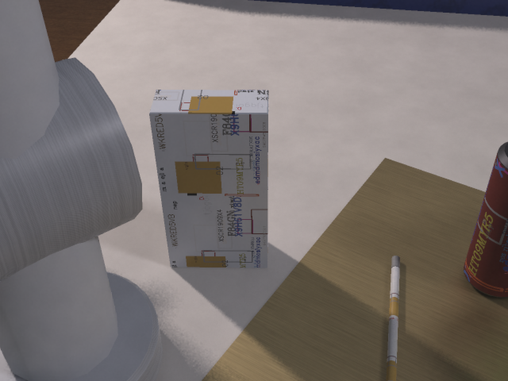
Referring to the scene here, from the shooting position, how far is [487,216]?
0.486m

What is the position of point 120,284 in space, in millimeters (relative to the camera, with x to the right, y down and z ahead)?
(-108, 76, 495)

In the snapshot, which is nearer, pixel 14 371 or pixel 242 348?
pixel 14 371

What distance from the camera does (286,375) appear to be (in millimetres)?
467

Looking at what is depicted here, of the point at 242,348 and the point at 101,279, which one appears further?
the point at 242,348

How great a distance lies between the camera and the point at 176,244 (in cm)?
53.8

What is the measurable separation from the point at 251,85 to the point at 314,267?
13.28 inches

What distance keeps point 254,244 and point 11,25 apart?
301 mm

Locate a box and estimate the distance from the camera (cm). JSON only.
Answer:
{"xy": [213, 175], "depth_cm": 48.8}

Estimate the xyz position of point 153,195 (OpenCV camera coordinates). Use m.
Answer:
(-0.104, 0.005, 0.636)

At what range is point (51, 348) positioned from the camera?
401 millimetres

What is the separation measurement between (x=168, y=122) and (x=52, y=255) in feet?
0.472

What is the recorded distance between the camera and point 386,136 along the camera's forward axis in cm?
71.5

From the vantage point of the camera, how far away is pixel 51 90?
0.322m

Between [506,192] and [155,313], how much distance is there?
0.927ft

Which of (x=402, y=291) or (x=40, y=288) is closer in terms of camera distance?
(x=40, y=288)

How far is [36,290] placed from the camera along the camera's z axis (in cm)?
36.7

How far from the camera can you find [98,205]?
343mm
